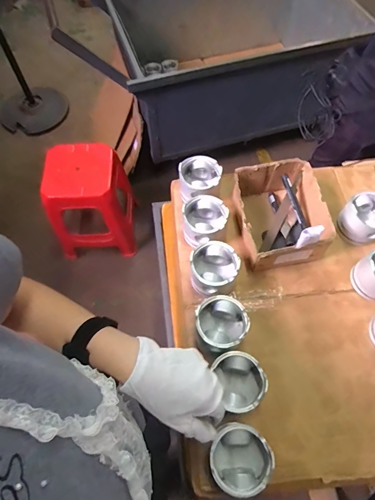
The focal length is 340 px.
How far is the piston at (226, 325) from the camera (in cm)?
61.1
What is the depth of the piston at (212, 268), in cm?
66.5
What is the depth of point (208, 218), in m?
0.683
